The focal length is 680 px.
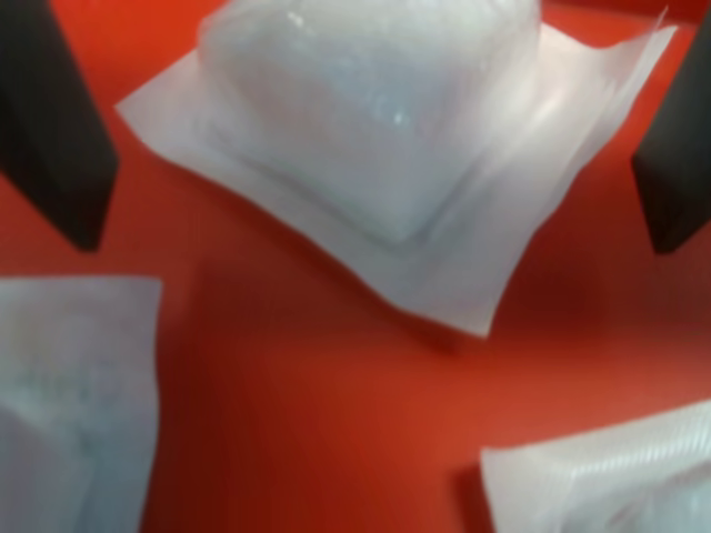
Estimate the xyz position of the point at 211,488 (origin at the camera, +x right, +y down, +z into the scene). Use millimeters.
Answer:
(-21, 34, 101)

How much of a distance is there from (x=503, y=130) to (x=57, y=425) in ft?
0.291

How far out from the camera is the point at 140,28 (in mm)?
158

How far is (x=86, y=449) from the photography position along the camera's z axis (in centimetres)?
10.1

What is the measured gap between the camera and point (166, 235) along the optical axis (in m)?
0.126

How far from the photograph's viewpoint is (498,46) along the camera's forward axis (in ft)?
0.381

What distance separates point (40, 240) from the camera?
0.128m

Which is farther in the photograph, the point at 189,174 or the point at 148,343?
the point at 189,174

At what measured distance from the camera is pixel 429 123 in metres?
0.109

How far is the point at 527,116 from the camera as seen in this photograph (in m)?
0.128

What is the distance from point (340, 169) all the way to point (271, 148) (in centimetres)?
1.5

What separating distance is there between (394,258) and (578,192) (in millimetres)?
37

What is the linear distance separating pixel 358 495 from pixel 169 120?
0.267 feet

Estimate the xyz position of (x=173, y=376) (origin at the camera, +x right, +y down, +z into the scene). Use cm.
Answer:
(-3.0, 1.9, 11.1)

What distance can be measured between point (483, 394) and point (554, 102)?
60 mm

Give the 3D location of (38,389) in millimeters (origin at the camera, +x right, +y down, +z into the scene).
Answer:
(-48, 19, 102)

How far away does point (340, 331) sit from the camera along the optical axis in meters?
0.114

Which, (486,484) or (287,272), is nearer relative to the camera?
(486,484)

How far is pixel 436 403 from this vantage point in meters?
0.106

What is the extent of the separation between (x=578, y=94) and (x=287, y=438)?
0.084 metres

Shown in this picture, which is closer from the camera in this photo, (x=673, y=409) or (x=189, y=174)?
(x=673, y=409)
